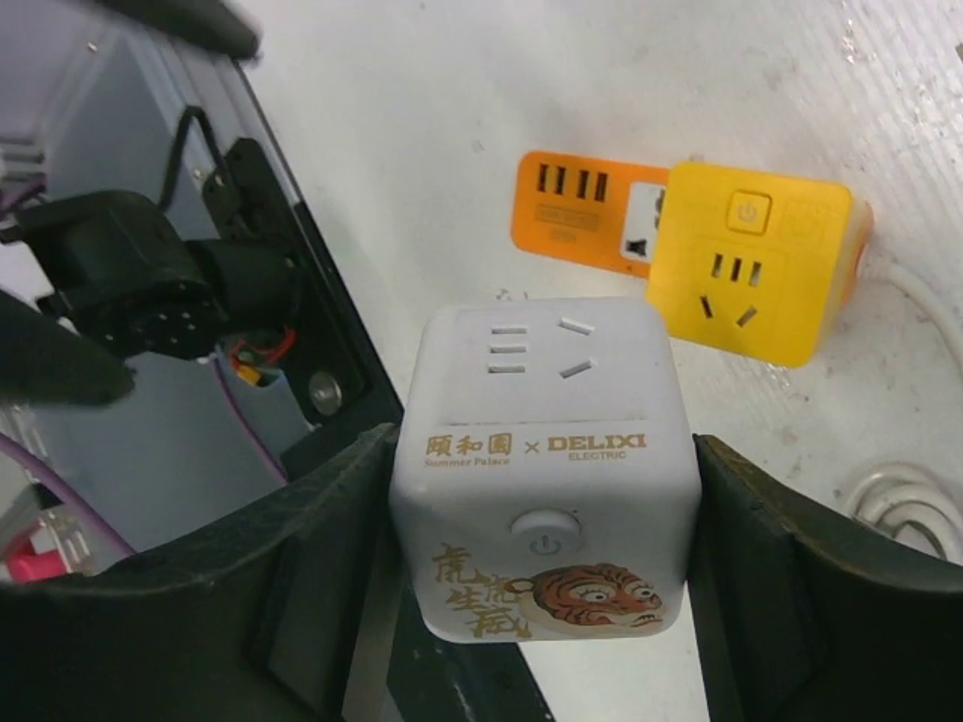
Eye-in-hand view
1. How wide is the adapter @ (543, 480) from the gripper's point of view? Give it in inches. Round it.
Looks like 2 inches.
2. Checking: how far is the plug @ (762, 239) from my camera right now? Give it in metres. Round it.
0.21 metres or so.
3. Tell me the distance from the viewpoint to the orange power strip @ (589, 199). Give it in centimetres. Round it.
Estimated at 30 centimetres.
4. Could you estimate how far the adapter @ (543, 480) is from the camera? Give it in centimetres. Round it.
It's about 11 centimetres away.
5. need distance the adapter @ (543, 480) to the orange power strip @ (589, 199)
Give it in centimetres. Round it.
Around 21 centimetres.
